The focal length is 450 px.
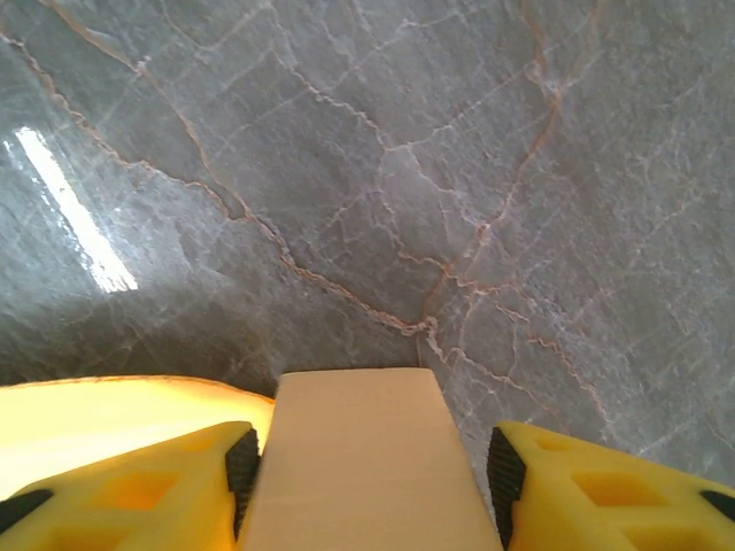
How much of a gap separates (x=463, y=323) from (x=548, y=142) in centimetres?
5.1

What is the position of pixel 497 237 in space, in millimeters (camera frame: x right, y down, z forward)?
(32, -9, 115)

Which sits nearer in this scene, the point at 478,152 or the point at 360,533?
the point at 360,533

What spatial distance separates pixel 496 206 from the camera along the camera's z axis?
11.3cm

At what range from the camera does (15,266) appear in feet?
0.34

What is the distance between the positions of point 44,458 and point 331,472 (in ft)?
0.27

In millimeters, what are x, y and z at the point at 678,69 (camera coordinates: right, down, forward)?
(75, -50, 109)

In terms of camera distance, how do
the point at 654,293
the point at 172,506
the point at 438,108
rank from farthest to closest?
the point at 654,293, the point at 438,108, the point at 172,506

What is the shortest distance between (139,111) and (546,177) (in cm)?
9.6

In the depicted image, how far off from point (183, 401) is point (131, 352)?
0.02 metres

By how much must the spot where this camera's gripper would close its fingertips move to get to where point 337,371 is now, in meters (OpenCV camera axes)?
(-0.010, -0.009, 0.026)

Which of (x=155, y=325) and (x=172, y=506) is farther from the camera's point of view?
(x=155, y=325)

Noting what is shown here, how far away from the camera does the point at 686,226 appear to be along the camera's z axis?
121mm

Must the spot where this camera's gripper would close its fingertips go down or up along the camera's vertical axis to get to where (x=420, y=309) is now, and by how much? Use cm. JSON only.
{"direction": "up", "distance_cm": 2.5}

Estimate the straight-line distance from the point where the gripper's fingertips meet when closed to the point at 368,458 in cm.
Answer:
0.9

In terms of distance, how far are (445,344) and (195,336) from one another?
0.213 ft

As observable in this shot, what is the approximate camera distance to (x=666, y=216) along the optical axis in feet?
0.39

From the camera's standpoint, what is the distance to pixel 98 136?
9.7 centimetres

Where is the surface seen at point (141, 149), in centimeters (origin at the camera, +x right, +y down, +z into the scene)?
(-5.1, -2.7, 9.9)

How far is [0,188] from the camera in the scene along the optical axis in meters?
0.10

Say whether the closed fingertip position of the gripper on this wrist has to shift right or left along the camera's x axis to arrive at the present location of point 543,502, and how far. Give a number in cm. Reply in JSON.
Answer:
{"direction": "right", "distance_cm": 2.5}

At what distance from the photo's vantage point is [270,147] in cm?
10.2

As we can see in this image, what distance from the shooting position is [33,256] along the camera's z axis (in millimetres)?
102

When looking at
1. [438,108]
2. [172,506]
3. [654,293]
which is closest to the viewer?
[172,506]

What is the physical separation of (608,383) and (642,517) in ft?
0.28

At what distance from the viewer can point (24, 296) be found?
0.10 m

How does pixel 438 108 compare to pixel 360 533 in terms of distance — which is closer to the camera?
pixel 360 533
